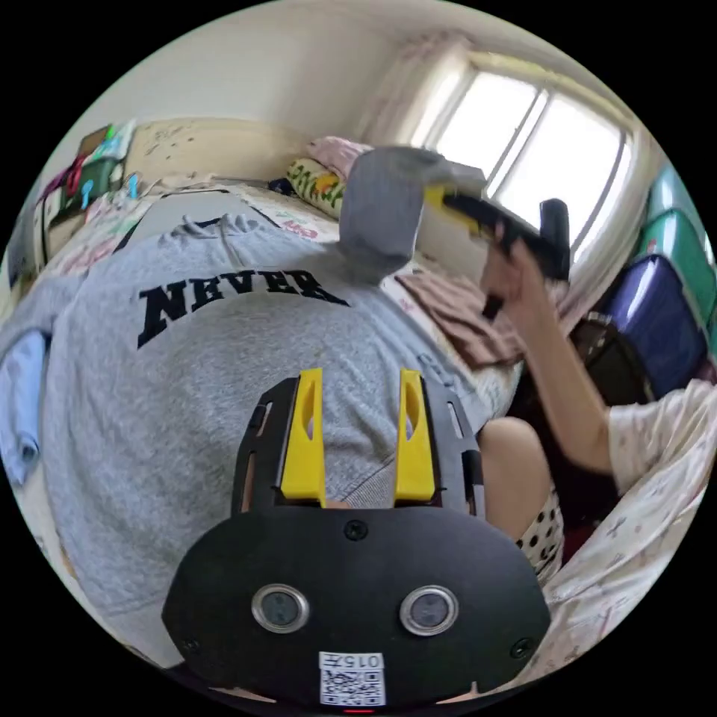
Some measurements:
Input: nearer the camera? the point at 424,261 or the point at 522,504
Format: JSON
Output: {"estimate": "point at 522,504"}
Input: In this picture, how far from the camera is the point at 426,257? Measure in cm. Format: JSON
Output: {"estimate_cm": 147.2}
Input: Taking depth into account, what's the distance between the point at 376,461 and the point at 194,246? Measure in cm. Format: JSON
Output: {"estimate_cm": 63.6}
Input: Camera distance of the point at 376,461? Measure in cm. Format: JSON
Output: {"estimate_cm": 23.8}
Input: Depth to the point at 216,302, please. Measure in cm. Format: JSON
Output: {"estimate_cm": 29.4}
